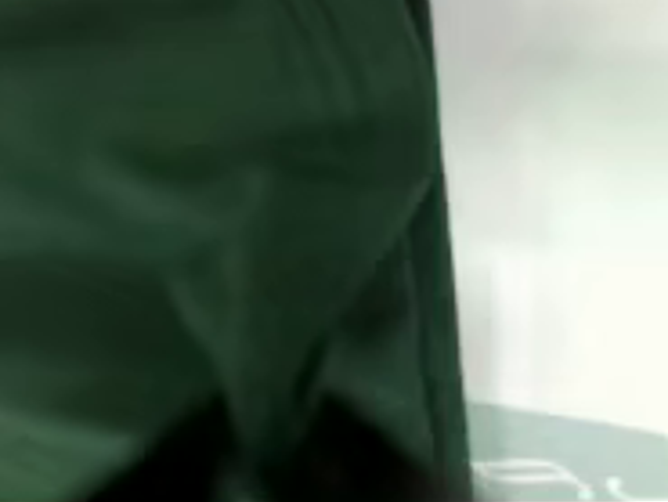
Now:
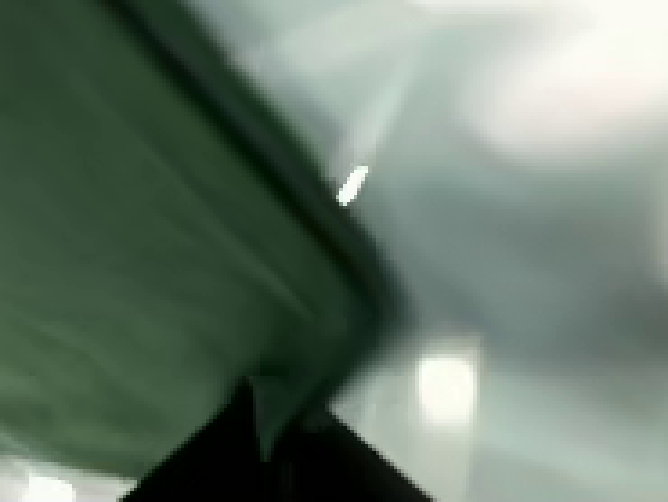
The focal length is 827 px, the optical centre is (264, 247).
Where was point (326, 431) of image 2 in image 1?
on the gripper
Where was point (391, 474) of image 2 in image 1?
on the gripper
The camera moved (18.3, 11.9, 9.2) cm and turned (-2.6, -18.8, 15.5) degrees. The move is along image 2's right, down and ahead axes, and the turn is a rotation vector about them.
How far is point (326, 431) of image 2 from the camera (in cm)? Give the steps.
Match in image 1: it moves with the camera, so can't triangulate
Depth ≈ 16.3 cm
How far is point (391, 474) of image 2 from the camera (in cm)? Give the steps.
Match in image 1: it moves with the camera, so can't triangulate
Depth ≈ 14.2 cm
